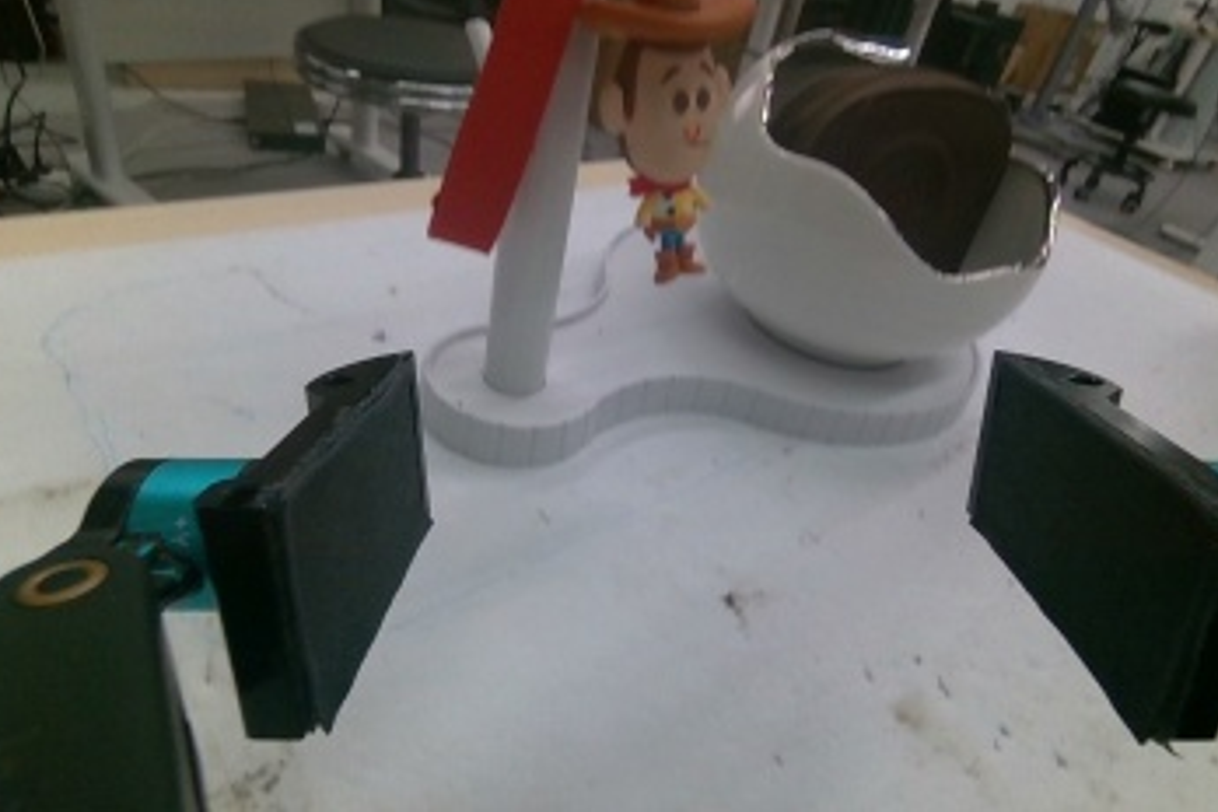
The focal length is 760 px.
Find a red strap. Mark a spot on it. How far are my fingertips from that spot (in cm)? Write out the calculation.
Where the fingertips would meet: at (698, 442), depth ~ 11.4 cm
Red strap: at (547, 15), depth ~ 16.1 cm
Ahead = object depth - fingertip depth = 16.1 - 11.4 = 4.7 cm
Right of the fingertips ~ -2.8 cm
Down from the fingertips ~ -8.7 cm
Straight-line distance = sqrt(ahead**2 + right**2 + down**2) = sqrt(4.7**2 + (-2.8)**2 + (-8.7)**2) = 10.3 cm
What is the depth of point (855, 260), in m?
0.246
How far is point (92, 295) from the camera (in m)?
0.261
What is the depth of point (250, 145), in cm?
187.6
